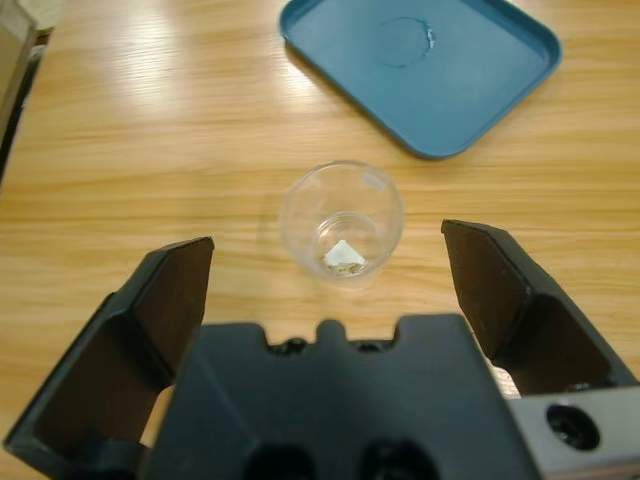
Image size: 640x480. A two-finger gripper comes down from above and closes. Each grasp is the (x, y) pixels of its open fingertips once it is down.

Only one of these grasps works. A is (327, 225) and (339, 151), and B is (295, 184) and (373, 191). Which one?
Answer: A

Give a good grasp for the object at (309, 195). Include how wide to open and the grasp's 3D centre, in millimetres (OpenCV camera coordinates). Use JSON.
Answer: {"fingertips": [[319, 160], [359, 219]], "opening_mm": 60, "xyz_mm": [10, -55, 233]}

